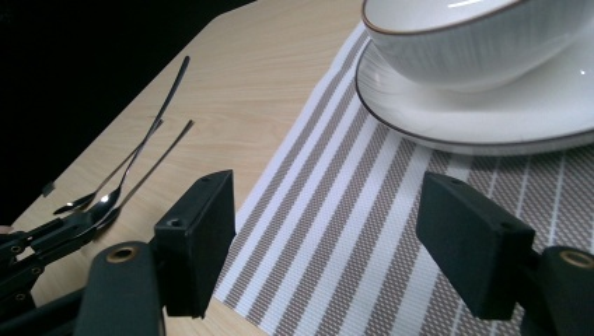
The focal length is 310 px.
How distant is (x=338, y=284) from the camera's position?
6.37 inches

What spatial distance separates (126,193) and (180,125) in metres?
0.112

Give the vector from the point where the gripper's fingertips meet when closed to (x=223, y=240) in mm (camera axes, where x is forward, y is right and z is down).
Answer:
(-22, -30, 15)

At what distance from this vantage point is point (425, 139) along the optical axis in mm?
152

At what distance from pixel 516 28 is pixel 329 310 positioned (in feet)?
0.500

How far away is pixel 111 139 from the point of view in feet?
1.754

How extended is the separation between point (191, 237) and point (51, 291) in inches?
13.76

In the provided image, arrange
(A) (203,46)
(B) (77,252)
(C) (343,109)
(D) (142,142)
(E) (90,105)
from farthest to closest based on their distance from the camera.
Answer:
(E) (90,105), (A) (203,46), (D) (142,142), (B) (77,252), (C) (343,109)

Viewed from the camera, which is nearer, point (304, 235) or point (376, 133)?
point (304, 235)

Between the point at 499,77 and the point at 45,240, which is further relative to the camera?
the point at 45,240

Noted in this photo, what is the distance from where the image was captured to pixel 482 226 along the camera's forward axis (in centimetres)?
6.9

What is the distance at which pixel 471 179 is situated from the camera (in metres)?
0.162

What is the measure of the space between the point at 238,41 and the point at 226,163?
316 mm

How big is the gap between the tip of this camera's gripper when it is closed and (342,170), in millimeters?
102

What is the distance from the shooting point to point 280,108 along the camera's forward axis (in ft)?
1.006

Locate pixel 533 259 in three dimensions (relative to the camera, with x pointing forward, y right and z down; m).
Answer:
(0.067, 0.052, 0.020)

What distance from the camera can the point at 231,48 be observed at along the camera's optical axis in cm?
51.6

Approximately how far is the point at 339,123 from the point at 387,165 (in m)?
0.065

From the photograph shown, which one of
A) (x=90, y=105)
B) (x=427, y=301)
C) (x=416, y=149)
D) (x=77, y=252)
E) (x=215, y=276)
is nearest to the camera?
(x=215, y=276)

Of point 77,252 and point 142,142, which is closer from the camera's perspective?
point 77,252

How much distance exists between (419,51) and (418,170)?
69 mm

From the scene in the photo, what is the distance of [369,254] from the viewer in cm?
16.4

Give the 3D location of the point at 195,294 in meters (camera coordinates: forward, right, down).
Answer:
(0.070, -0.023, 0.029)

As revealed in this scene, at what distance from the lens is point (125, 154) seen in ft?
1.486

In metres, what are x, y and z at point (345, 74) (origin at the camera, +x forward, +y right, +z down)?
(0.284, 0.045, -0.087)

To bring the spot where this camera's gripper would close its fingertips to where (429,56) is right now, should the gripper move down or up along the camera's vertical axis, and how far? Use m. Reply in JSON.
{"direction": "up", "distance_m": 0.060}

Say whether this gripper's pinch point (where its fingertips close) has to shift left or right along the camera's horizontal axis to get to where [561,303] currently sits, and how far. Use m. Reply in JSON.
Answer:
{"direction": "right", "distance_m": 0.037}
